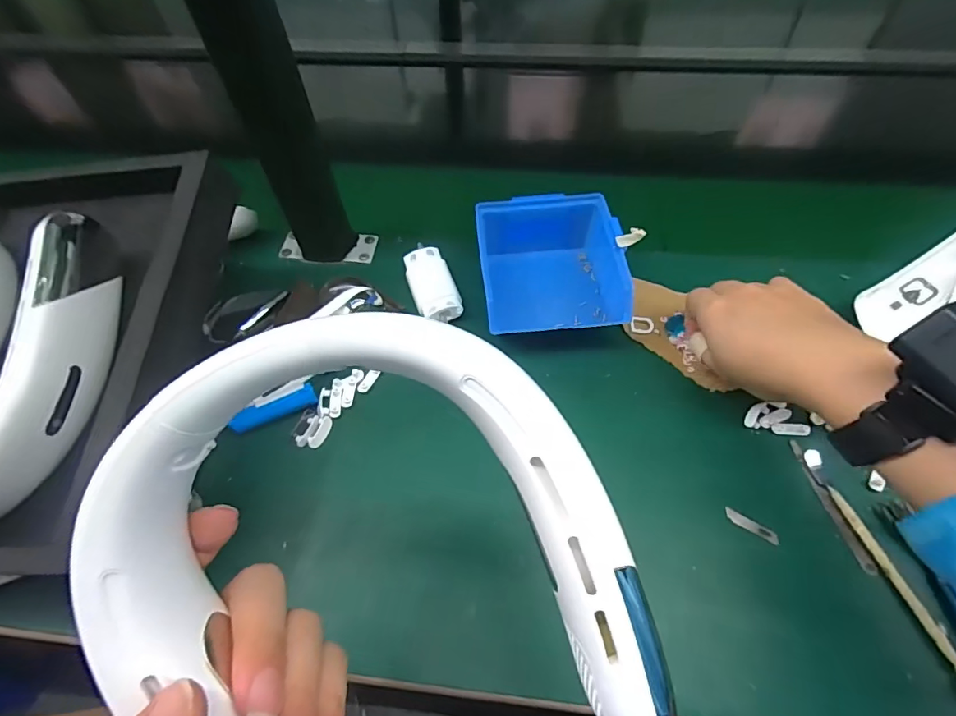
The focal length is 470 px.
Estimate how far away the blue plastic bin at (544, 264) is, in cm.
43.2
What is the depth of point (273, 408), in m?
0.380
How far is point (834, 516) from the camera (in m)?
0.343
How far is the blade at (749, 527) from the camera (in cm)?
33.9
